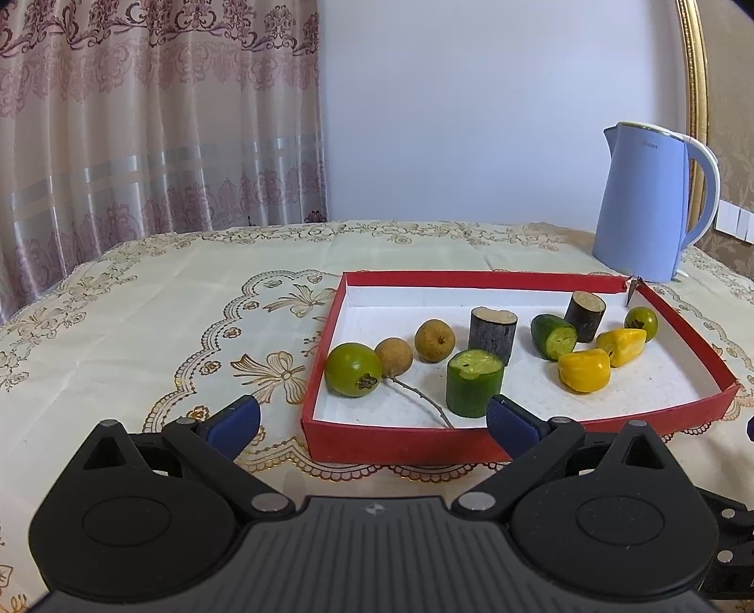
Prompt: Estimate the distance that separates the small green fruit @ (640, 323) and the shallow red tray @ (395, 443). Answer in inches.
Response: Approx. 9.8 in

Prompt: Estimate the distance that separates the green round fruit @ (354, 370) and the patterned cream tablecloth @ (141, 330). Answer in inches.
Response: Approx. 9.5 in

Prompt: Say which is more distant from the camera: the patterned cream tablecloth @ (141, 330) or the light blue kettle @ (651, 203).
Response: The light blue kettle

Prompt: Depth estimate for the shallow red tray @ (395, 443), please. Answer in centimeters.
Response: Approx. 16.4 cm

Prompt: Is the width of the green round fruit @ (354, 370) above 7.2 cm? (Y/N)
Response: N

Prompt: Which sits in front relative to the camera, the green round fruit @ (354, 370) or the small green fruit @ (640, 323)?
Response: The green round fruit

